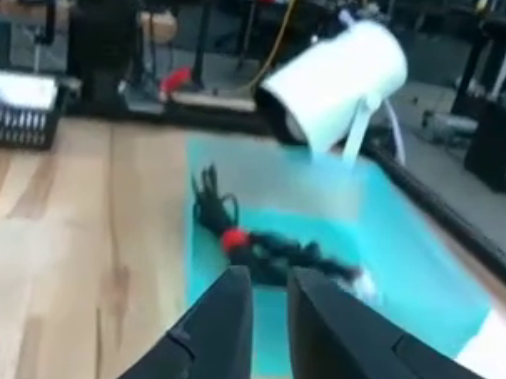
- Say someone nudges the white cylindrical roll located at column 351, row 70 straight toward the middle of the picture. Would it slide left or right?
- left
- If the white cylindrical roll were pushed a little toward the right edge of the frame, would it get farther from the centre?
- yes
